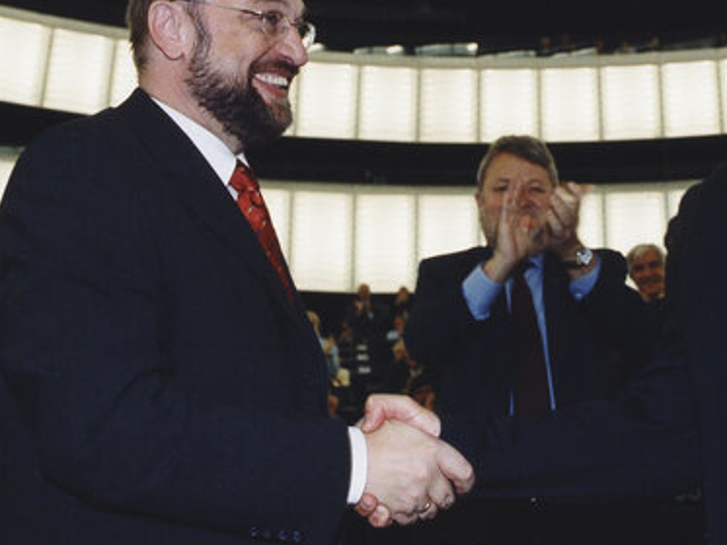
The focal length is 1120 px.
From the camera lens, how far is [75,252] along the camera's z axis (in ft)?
5.55

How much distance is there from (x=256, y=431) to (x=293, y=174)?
14059 millimetres

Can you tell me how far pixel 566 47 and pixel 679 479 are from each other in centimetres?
1466

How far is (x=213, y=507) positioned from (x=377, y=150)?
46.2 ft

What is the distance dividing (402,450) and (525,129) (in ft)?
45.8

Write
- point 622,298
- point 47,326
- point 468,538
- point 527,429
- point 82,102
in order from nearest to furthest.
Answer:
point 47,326
point 527,429
point 468,538
point 622,298
point 82,102

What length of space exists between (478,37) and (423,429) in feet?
47.8

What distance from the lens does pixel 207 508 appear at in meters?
1.59

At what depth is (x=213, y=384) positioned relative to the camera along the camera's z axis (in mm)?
1755

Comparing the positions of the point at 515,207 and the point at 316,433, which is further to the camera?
the point at 515,207

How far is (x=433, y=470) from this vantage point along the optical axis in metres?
1.93

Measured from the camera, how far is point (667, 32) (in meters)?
16.0

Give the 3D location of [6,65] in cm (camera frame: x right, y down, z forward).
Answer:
(-440, -260, 1438)

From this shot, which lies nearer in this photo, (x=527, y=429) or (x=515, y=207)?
(x=527, y=429)

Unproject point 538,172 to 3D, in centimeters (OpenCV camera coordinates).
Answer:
(59, -34, 374)

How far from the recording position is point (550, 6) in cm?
1619

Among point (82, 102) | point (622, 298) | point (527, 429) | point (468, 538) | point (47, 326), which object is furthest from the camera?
point (82, 102)

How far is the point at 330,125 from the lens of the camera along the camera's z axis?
50.6ft

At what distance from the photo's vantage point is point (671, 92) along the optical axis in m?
15.0

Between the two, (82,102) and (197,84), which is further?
(82,102)

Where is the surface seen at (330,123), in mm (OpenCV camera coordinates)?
(-444, -2045, 15424)

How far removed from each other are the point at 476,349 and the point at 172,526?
2.13m

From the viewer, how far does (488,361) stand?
3.69 metres
